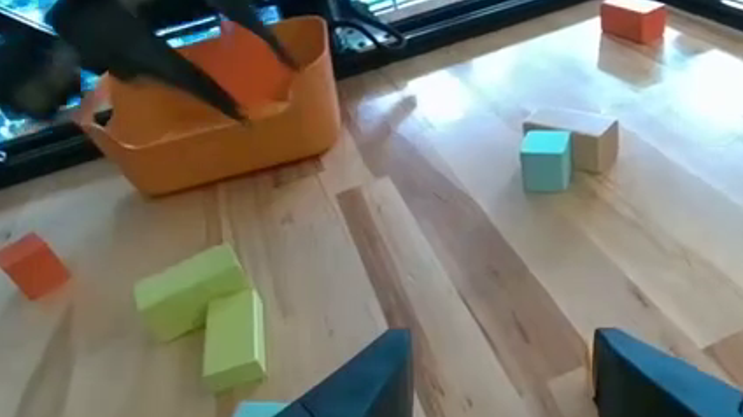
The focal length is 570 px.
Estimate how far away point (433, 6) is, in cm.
68.0
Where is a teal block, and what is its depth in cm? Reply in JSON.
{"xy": [544, 155], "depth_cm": 37.2}
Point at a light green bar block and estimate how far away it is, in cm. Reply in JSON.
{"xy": [174, 295], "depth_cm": 32.6}
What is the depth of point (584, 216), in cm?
36.2
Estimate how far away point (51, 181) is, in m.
0.541
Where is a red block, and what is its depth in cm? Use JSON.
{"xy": [633, 16], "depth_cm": 53.7}
